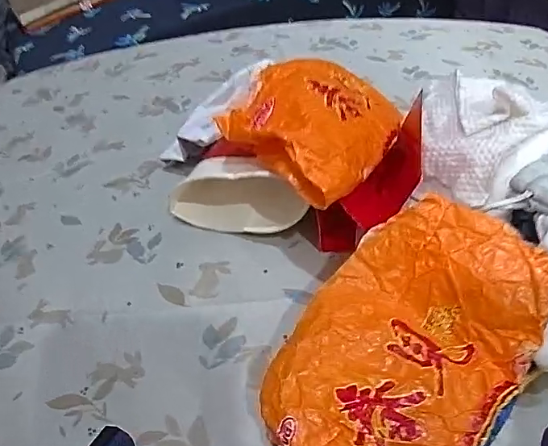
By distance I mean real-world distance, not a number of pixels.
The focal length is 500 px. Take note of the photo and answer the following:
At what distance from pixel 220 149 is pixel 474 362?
0.565ft

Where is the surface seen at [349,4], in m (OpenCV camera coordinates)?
(0.109, -0.348, 0.725)

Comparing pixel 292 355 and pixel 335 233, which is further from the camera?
pixel 335 233

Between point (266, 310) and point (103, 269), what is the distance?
9.9 centimetres

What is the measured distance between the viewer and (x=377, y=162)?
240 millimetres

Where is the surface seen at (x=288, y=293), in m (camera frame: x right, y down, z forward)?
(0.007, 0.035, 0.243)

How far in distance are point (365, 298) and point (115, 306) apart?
0.13 meters

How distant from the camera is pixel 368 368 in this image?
0.18 meters

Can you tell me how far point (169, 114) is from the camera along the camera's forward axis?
382 millimetres

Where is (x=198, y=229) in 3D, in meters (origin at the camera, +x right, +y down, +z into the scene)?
(-0.043, 0.003, 0.281)

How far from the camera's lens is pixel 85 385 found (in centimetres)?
21.8

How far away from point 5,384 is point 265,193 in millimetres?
168

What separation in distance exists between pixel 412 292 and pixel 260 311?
75 millimetres

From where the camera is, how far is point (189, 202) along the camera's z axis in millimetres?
274

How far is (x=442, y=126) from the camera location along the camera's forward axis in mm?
280

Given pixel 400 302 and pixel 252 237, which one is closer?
pixel 400 302

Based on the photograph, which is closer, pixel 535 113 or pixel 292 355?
pixel 292 355

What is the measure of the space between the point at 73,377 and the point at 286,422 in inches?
4.62

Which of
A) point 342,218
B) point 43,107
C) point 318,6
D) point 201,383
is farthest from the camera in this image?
point 318,6

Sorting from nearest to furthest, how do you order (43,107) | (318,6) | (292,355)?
1. (292,355)
2. (43,107)
3. (318,6)

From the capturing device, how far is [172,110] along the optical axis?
0.38 m

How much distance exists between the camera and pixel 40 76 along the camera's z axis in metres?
0.49

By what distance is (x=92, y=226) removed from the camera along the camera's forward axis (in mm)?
295
